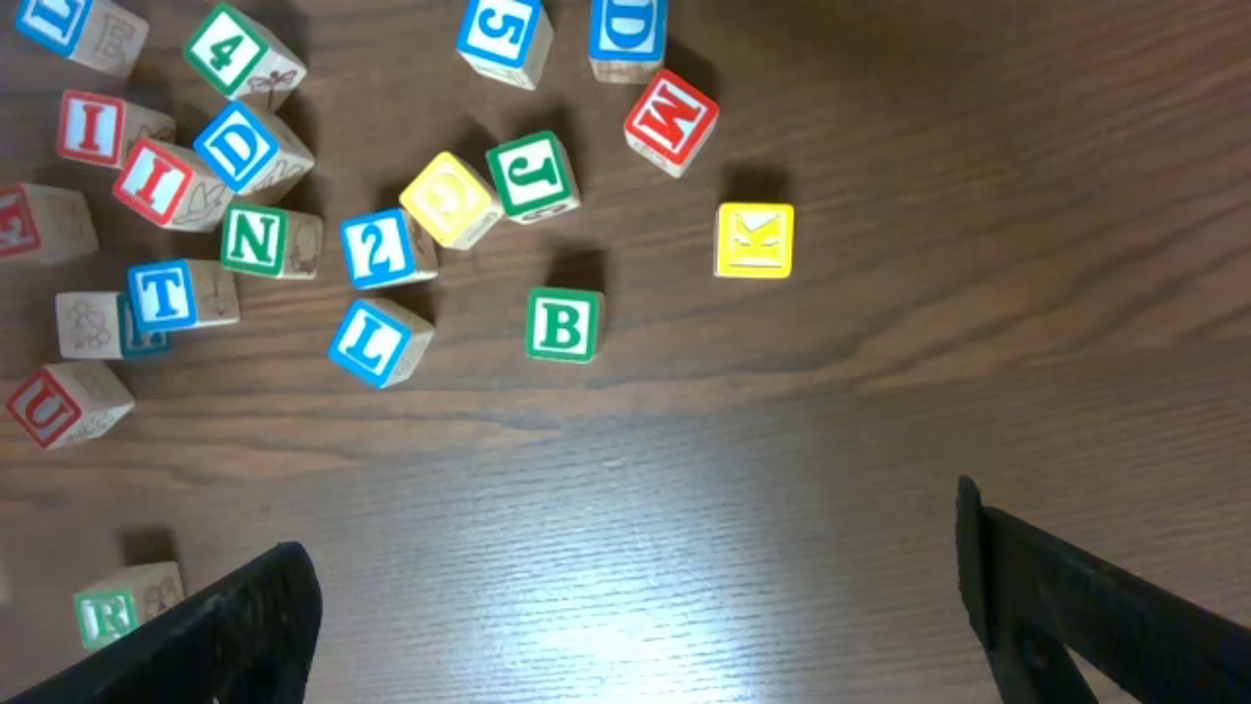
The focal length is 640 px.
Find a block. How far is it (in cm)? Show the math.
Pixel: (671, 120)
Opposite edges: (647, 156), (694, 89)
Size in pixels = sqrt((694 - 647)**2 + (156 - 89)**2) = 82 px
True size ~ 3.3 cm
Distance = focal length * true size / size in pixels = 640 * 3.3 / 82 = 25.8 cm
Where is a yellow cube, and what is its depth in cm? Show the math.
Pixel: (450, 198)
Opposite edges: (427, 229), (480, 176)
Size in pixels = sqrt((480 - 427)**2 + (229 - 176)**2) = 75 px
True size ~ 3.2 cm
Distance = focal length * true size / size in pixels = 640 * 3.2 / 75 = 27.3 cm
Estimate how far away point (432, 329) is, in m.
0.304
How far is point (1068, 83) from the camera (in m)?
0.278
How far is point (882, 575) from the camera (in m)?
0.304
